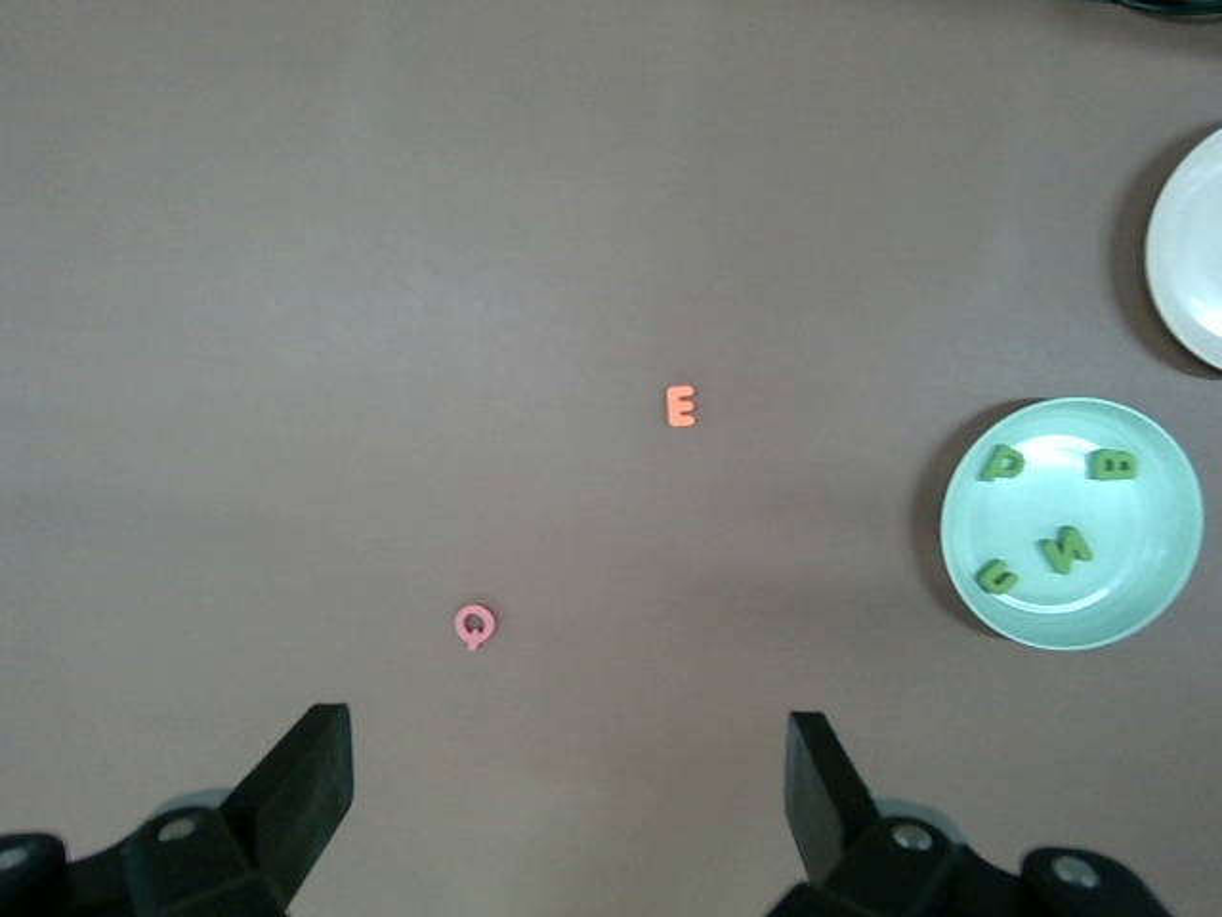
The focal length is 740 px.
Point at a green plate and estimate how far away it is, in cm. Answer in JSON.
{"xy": [1072, 507], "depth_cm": 58.7}
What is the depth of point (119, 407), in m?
0.615
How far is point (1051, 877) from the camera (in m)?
0.095
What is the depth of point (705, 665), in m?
0.616
